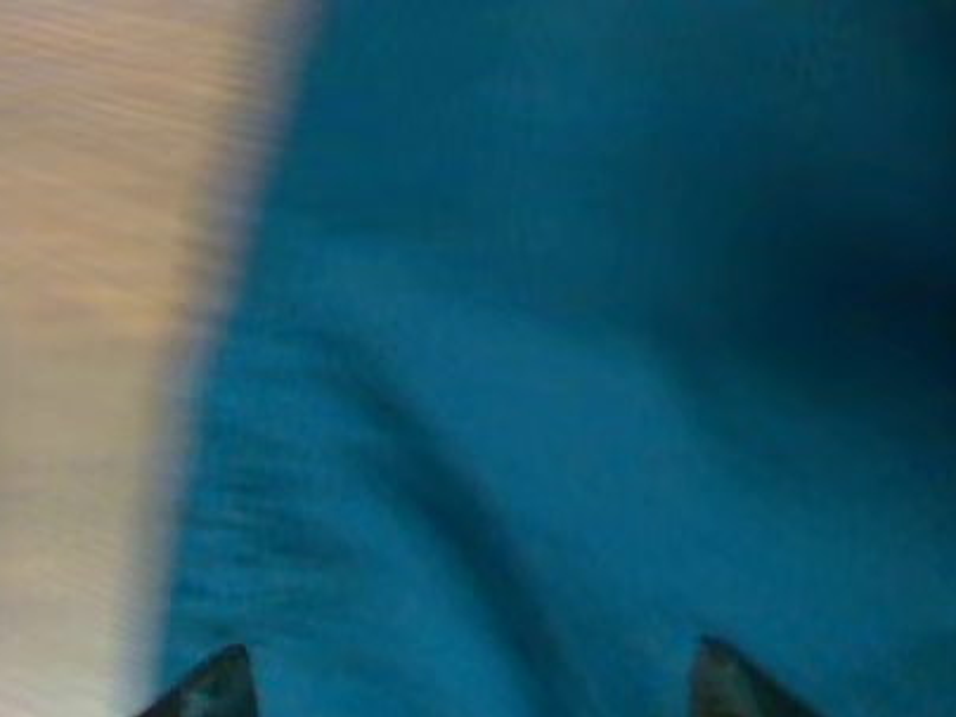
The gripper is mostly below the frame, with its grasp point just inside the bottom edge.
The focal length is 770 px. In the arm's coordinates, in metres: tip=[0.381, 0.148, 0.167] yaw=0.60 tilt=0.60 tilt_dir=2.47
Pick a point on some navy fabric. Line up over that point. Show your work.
Navy fabric: pixel (632, 405)
Going straight down, the gripper lands at: (568, 595)
Offset right in the image ≈ 0.023 m
Offset up in the image ≈ 0.065 m
Image right, in the arm's axes = (cos(yaw), sin(yaw)) = (cos(0.60), sin(0.60)) = (0.825, 0.565)
Image up, in the arm's axes = (-sin(yaw), cos(yaw)) = (-0.565, 0.825)
Move = offset right × image right + offset up × image up = 0.023 × (0.825, 0.565) + 0.065 × (-0.565, 0.825) = (-0.018, 0.067) m
Goal = tip + move = (0.381, 0.148) + (-0.018, 0.067) = (0.363, 0.215) m
Length of the move = √((-0.018)² + 0.067²) = 0.069 m
Lined up before the move (within 0.02 m)? 0.069 ≥ 0.02, so no
